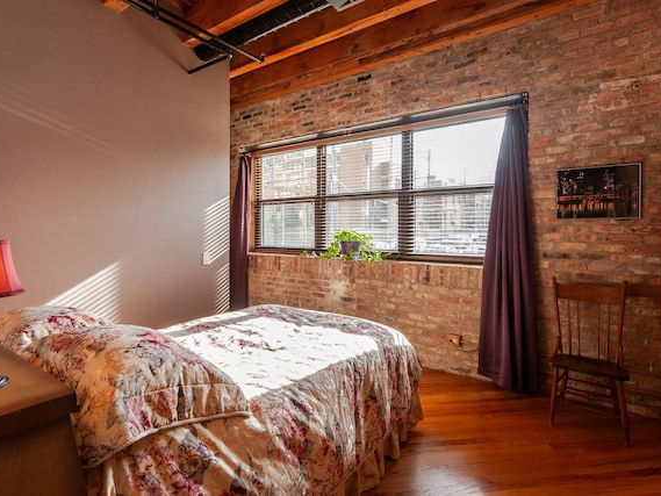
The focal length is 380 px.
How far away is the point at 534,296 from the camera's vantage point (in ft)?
10.5

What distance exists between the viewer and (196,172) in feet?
10.9

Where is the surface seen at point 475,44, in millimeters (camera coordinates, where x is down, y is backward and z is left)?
(-1812, -3464, -1289)

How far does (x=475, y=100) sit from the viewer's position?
3.48 meters

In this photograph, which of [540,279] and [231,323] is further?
[540,279]

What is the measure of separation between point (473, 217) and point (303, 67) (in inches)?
96.3

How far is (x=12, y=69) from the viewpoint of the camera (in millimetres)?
2243

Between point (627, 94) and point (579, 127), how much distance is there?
0.34 meters

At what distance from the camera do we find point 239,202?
5.34 meters

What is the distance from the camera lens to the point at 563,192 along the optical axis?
3089mm

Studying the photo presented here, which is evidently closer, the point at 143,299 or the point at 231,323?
the point at 231,323

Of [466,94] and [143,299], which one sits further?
[466,94]

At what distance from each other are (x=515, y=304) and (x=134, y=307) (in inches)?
119

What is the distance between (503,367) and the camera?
3213 millimetres

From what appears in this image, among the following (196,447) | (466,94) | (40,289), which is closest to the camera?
(196,447)

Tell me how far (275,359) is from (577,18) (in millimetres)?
3354

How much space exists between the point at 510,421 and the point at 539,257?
1.32m

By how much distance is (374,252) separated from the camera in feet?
13.9

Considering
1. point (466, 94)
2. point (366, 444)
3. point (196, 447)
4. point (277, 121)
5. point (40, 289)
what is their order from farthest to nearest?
point (277, 121), point (466, 94), point (40, 289), point (366, 444), point (196, 447)

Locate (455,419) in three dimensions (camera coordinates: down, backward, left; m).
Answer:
(1.22, -2.75, -0.88)

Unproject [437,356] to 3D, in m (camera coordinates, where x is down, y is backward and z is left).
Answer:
(1.04, -3.74, -1.02)

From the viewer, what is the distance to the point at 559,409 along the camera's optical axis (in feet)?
9.72

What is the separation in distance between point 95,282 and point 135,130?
46.0 inches
